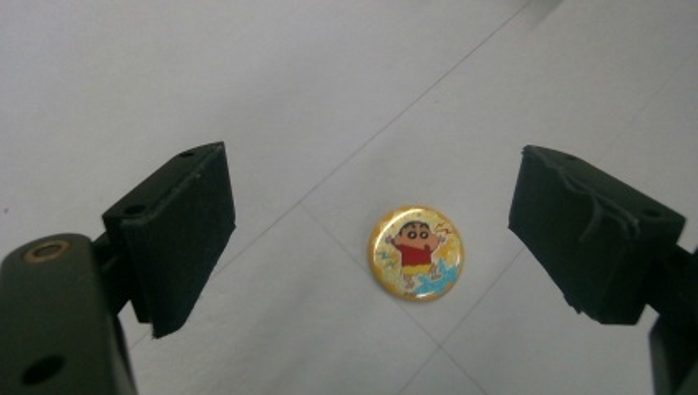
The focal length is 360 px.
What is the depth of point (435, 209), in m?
0.176
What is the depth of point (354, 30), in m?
0.217
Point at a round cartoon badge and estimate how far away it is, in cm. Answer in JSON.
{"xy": [415, 246], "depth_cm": 16.4}
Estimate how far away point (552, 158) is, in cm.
8.6
